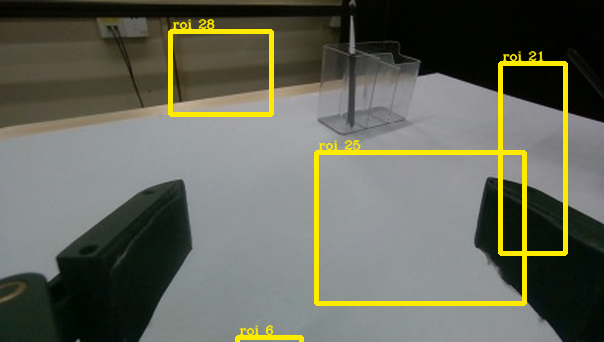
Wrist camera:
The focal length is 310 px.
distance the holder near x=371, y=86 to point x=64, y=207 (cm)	33.8
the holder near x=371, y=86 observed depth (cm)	38.2
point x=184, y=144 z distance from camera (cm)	35.4
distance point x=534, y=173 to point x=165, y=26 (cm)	143.0
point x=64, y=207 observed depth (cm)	25.3
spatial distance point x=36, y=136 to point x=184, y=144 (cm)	16.8
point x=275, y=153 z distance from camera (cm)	35.1
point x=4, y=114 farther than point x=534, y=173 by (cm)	76.3
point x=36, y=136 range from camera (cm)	34.9
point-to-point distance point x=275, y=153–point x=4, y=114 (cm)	131.0
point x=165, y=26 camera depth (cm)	131.5
